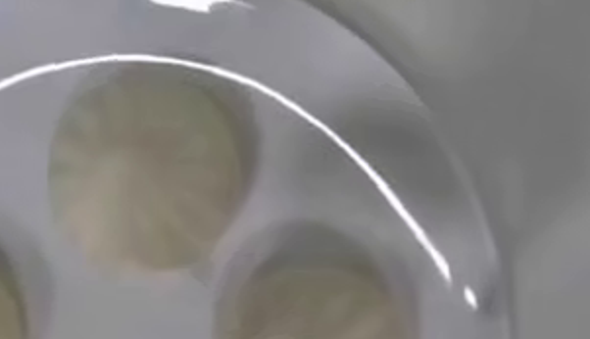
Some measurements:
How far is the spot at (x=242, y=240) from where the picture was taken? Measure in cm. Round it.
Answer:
Somewhere near 28 cm.
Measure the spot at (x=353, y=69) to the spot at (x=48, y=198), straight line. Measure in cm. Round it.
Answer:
Straight line: 14 cm.
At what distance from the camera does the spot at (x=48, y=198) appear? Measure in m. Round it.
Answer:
Looks like 0.28 m.
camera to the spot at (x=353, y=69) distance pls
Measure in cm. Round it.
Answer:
28 cm, roughly.
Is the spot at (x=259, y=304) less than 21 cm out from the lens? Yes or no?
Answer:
No.
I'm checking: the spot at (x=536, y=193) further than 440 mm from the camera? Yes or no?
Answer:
No.
